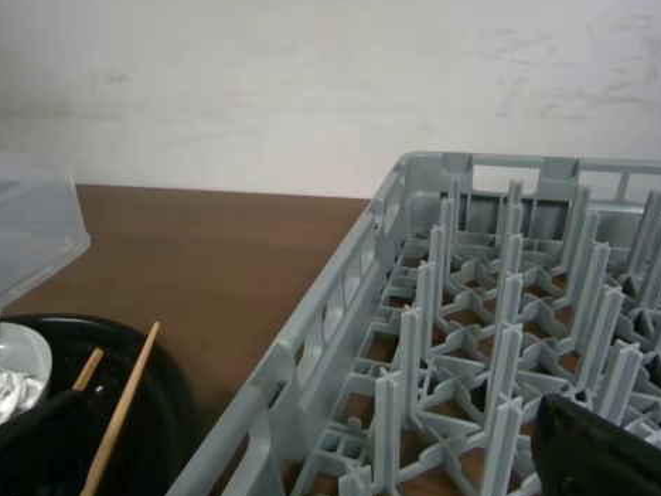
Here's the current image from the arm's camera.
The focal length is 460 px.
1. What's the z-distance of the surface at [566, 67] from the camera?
20.5 in.
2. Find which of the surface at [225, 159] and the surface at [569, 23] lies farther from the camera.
The surface at [225, 159].
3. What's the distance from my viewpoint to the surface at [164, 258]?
21.0 in.
